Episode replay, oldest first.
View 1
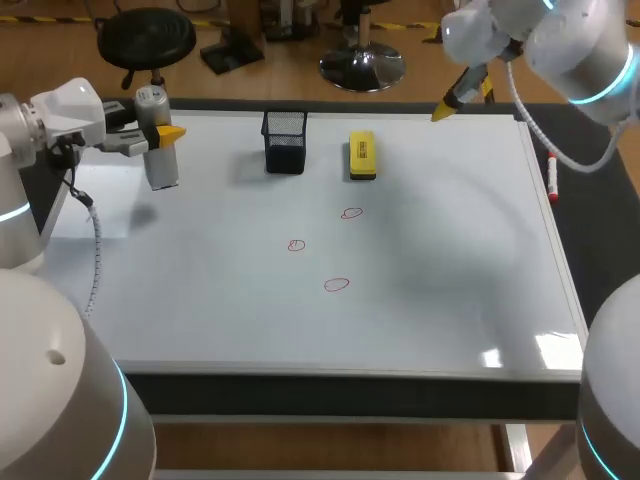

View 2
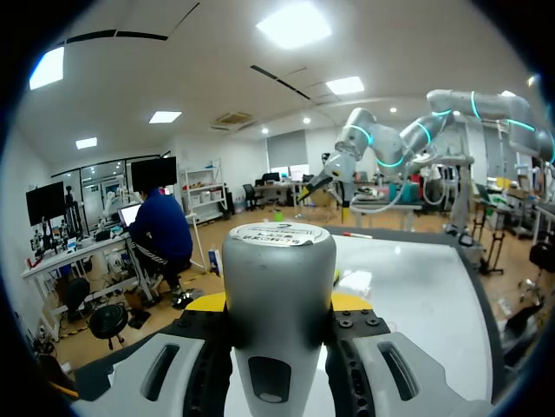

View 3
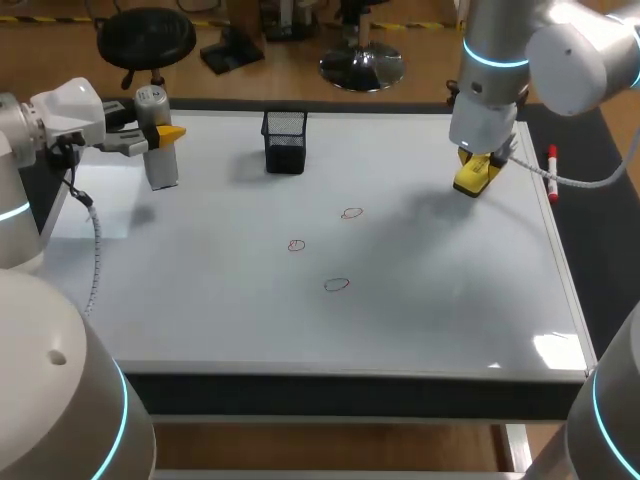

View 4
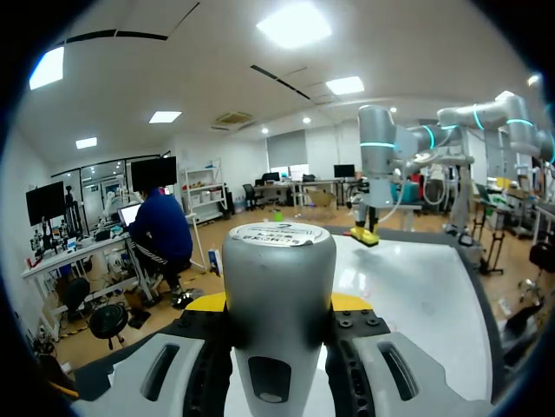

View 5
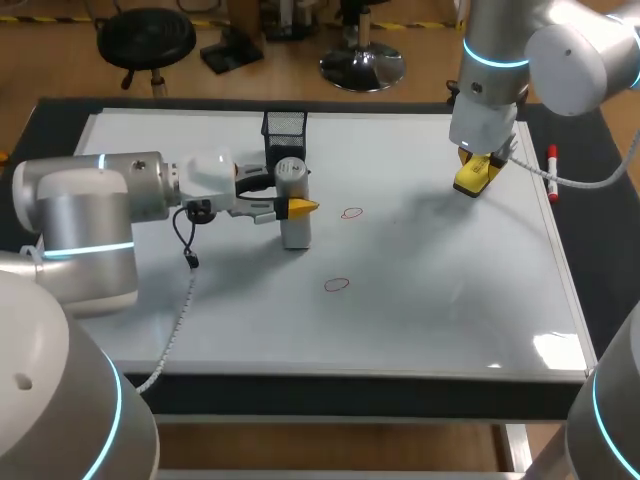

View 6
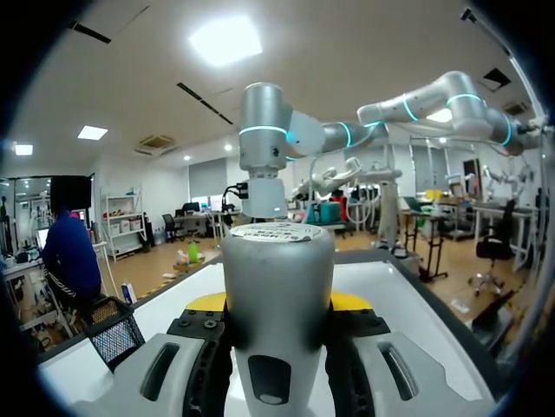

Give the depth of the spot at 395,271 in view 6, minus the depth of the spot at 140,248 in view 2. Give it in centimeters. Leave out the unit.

-77

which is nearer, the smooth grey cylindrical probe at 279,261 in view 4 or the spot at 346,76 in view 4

smooth grey cylindrical probe at 279,261 in view 4

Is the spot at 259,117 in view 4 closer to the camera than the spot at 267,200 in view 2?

yep

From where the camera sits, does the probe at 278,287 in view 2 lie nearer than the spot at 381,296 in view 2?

yep

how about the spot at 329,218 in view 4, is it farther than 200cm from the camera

yep

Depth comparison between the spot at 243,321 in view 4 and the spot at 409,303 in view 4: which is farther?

spot at 409,303 in view 4

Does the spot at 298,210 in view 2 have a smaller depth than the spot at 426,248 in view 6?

nope

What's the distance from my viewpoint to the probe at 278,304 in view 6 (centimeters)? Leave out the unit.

7

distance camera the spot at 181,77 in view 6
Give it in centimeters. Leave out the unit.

157

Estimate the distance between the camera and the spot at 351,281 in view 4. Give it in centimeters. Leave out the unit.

44

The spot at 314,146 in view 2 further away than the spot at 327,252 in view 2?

yep

